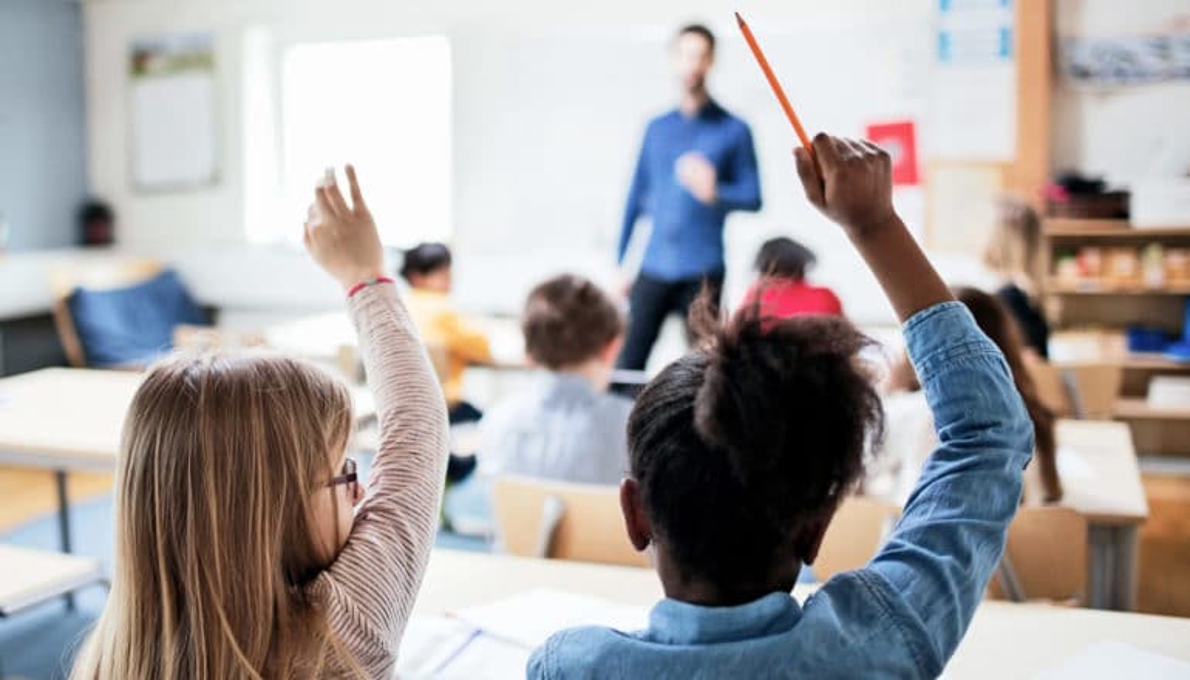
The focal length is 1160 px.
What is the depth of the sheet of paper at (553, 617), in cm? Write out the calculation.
Edge pixels: (483, 632), (643, 606)
Physical size ≈ 21.3 cm
Size in the image = √((643 - 483)² + (632 - 606)²) = 162 px
Distance = focal length × physical size / size in the image = 1160 × 21.3 / 162 = 152.5 cm
